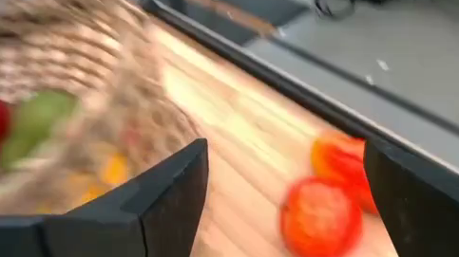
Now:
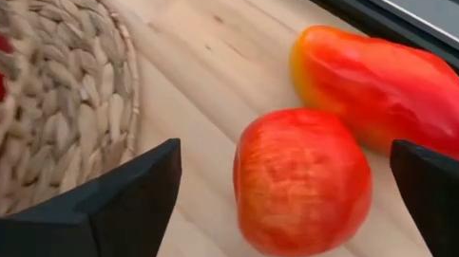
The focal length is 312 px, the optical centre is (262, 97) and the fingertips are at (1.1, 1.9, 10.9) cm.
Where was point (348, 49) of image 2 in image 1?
[346, 147]
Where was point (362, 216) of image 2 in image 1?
[359, 236]
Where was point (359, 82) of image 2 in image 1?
[352, 166]
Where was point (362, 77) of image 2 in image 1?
[354, 163]
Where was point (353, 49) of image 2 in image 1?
[348, 148]
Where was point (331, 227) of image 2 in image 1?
[343, 237]
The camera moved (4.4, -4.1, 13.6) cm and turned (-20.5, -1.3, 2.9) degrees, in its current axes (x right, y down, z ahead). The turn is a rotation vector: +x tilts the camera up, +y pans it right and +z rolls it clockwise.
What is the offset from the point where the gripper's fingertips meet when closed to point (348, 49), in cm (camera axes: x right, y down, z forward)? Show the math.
Match in image 1: (346, 147)
Lens distortion: small, but the point shifts too little to triangulate reliably
Depth by eye ~ 18.6 cm
Right of the camera = (x - centre x) * depth / focal length = (348 - 262) * 18.6 / 312 = 5.1 cm
Down from the camera = (y - centre y) * depth / focal length = (49 - 97) * 18.6 / 312 = -2.9 cm
Offset = (right, down, depth) - fingertips = (5.1, -2.9, 18.6) - (1.1, 1.9, 10.9) = (4.0, -4.8, 7.7) cm
Between the fingers? no
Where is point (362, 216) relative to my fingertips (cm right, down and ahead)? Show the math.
Match in image 1: (359, 236)
Lens distortion: small
With the camera's turn undone = (359, 236) rotated by (20.5, 1.3, -2.9) degrees = (362, 112)
Parallax in y = 112 - 216 = -104 px
Pixels from centre = 112 - 97 = 15 px
Depth = (focal length * move down - pixels from centre * move ahead) / parallax = (312 * (-4.1) - 15 * 13.6) / (-104) = (-1279.2 - 204) / (-104) = -1483.2 / (-104) = 14.3 cm
Right of the camera = (x - centre x) * depth / focal length = (362 - 262) * 14.3 / 312 = 4.6 cm
Down from the camera = (y - centre y) * depth / focal length = (216 - 97) * 14.3 / 312 = 5.5 cm
Offset = (right, down, depth) - fingertips = (4.6, 5.5, 14.3) - (1.1, 1.9, 10.9) = (3.5, 3.6, 3.4) cm
Between the fingers? no
